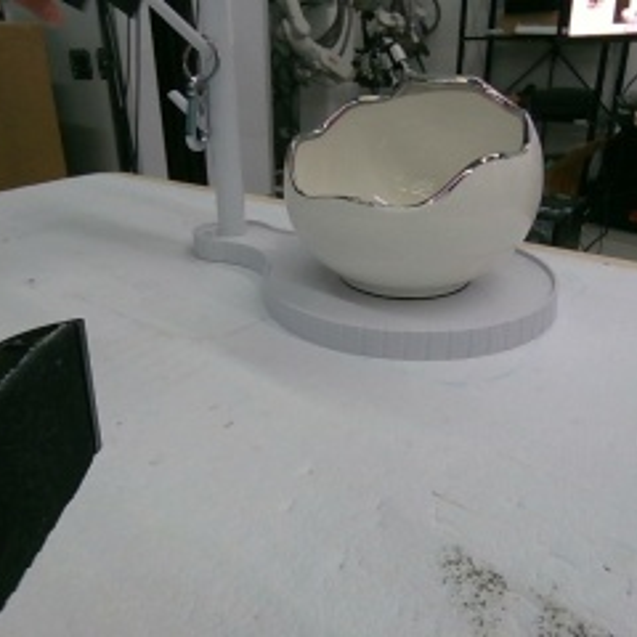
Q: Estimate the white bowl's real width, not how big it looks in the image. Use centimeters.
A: 12.2 centimetres
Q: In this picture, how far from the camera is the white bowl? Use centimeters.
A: 35.1 centimetres
